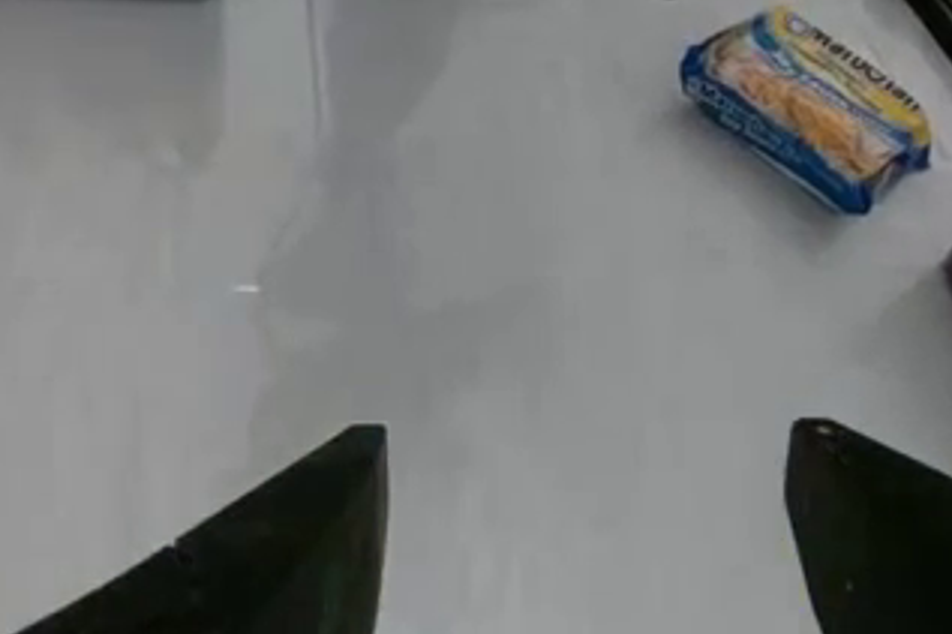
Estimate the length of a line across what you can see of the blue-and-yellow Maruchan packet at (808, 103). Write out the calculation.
Physical size: about 12.6 cm
Edge pixels: (717, 36), (903, 173)
Size in pixels = sqrt((903 - 717)^2 + (173 - 36)^2) = 231 px
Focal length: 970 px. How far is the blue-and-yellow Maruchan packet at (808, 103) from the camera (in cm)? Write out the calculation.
Distance from the camera = focal length * physical size / size in pixels = 970 * 12.6 / 231 = 52.9 cm
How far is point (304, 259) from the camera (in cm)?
39.9
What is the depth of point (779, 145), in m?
0.514
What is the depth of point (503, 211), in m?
0.450
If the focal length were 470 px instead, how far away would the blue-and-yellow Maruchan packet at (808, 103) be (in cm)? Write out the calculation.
Distance from the camera = focal length * physical size / size in pixels = 470 * 12.6 / 231 = 25.6 cm
